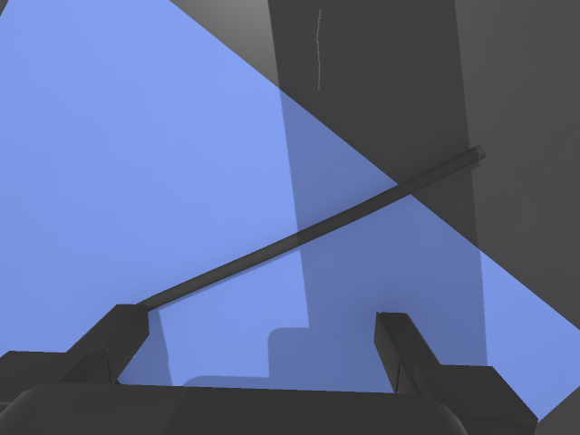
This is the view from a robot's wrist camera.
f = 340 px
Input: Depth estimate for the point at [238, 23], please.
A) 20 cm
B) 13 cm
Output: B)
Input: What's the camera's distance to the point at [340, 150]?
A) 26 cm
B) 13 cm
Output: B)
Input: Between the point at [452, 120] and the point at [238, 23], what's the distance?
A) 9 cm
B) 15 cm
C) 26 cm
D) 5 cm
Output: A)
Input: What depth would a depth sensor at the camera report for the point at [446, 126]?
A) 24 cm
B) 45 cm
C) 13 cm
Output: C)
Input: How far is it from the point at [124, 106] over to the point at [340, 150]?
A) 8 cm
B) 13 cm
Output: A)
